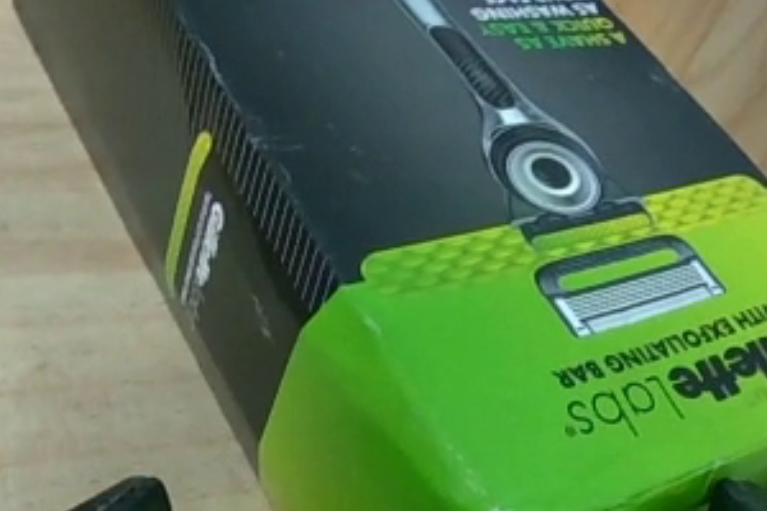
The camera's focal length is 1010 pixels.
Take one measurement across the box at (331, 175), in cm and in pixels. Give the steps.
True size ≈ 10.2 cm
Endpoints: (154, 267), (622, 25)
Size in pixels = √((622 - 154)² + (267 - 25)²) = 527 px
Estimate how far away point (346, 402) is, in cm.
14.0
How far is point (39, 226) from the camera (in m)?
0.19
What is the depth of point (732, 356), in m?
0.15
